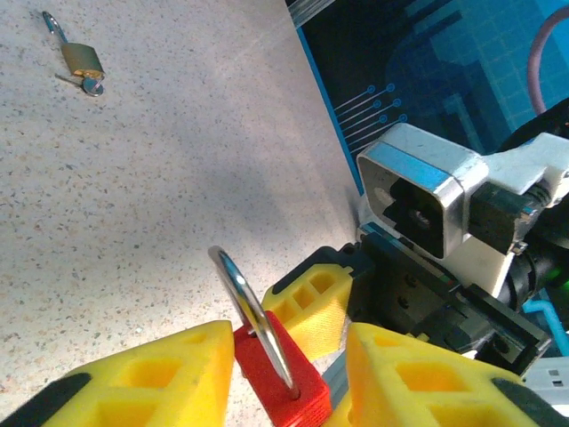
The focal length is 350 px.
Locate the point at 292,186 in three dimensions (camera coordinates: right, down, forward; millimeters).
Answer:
(11, -39, 505)

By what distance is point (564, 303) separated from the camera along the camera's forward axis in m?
0.215

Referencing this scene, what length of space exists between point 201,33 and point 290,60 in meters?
0.266

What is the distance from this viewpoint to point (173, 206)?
0.313m

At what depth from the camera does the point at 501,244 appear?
12.1cm

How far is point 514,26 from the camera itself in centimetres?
62.6

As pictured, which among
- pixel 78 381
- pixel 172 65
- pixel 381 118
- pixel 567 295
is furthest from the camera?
pixel 381 118

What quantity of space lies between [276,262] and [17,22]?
31.5 centimetres

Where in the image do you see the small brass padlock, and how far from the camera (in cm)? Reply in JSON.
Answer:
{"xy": [82, 58], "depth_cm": 27.6}

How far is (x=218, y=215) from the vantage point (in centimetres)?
35.6

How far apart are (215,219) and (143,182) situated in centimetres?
8.2

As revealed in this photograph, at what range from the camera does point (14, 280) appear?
19.8 centimetres

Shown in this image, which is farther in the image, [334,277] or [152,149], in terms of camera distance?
[152,149]

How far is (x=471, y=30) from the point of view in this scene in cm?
66.2

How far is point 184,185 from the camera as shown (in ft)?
1.091

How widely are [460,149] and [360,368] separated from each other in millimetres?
82

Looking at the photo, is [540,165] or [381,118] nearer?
[540,165]

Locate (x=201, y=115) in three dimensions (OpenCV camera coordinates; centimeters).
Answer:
(-9.4, -11.1, 39.2)
